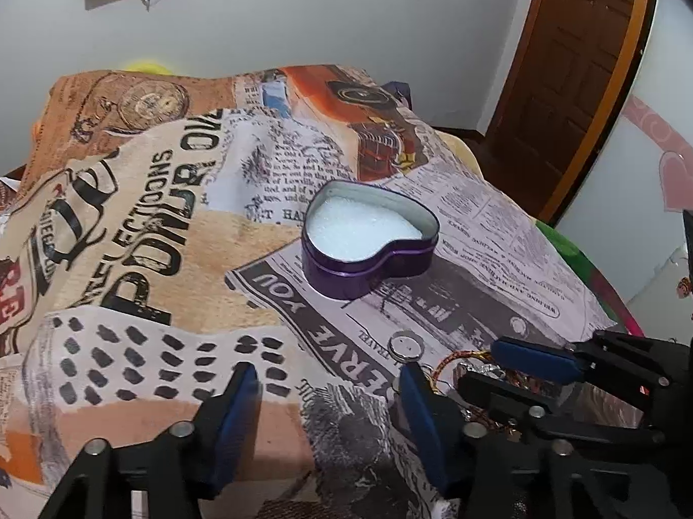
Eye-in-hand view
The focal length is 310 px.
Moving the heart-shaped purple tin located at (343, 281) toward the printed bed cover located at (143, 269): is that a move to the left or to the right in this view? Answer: Left.
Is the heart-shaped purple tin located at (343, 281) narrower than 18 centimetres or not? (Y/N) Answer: Y.
